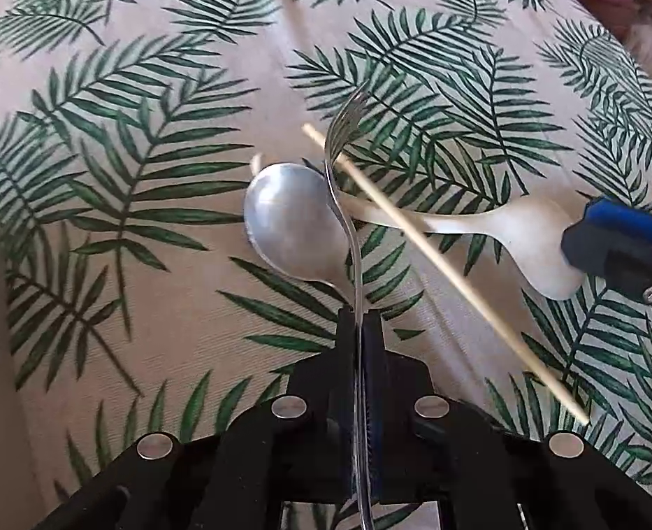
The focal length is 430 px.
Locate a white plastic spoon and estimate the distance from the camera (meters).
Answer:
(535, 243), 0.172 meters

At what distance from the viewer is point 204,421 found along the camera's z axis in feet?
0.482

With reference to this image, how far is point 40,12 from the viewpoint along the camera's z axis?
22.9 cm

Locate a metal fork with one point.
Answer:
(335, 148)

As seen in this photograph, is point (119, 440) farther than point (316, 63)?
No

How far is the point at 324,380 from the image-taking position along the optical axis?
0.312 feet

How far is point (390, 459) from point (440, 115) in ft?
0.673

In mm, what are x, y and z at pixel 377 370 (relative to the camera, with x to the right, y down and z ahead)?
(11, 24, 97)

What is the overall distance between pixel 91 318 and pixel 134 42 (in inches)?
6.86

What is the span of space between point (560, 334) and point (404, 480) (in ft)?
0.483

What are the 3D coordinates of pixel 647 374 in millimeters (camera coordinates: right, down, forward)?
(168, 64, 177)

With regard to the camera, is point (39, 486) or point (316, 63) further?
point (316, 63)

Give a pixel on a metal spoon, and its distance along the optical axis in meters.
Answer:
(291,222), 0.171 meters

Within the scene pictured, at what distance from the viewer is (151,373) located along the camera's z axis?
0.151 meters

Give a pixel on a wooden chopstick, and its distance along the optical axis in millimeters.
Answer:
(444, 271), 187 millimeters

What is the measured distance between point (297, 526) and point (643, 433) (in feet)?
0.561

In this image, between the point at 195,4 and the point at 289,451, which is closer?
the point at 289,451

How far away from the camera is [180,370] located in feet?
0.504

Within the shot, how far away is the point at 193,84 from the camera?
213mm

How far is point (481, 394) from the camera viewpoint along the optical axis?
165 mm

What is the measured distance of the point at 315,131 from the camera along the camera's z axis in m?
0.210
